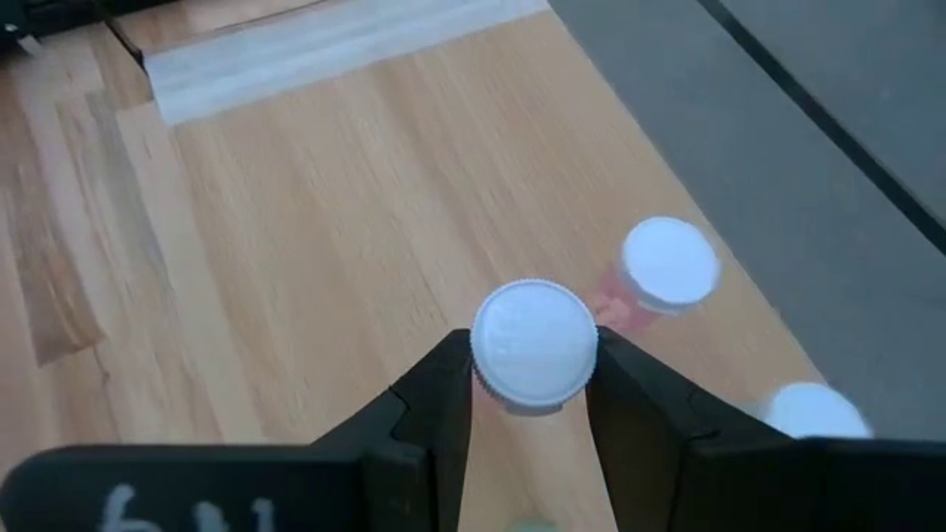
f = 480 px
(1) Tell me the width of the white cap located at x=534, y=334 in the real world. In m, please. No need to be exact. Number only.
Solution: 0.03
